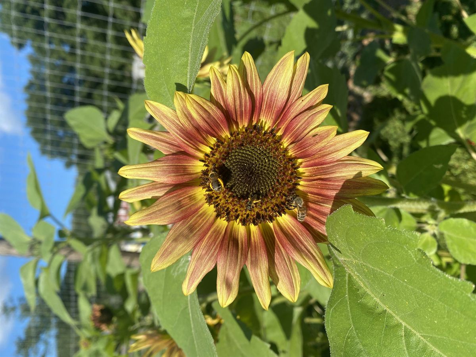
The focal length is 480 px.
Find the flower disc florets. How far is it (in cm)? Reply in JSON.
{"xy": [250, 176], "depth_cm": 28.3}
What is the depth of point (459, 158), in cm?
52.1
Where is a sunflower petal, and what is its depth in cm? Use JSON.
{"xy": [344, 187], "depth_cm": 24.2}
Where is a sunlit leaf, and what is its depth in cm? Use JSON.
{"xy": [35, 190], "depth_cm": 47.7}
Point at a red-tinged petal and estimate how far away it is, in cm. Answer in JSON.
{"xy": [230, 261], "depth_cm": 25.6}
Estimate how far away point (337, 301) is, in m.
0.22
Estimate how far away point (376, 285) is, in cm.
20.3
